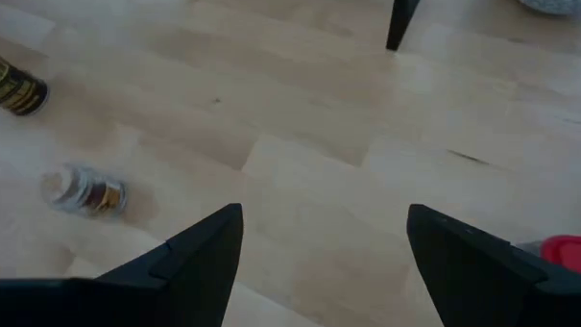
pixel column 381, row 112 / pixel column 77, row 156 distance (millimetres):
313
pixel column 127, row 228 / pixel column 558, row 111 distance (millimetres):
402
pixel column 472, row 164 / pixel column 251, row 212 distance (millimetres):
196
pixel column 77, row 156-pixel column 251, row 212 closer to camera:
pixel column 251, row 212
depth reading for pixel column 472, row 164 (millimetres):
262
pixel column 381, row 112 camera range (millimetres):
291
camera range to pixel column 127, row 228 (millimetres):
290
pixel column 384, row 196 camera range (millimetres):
264
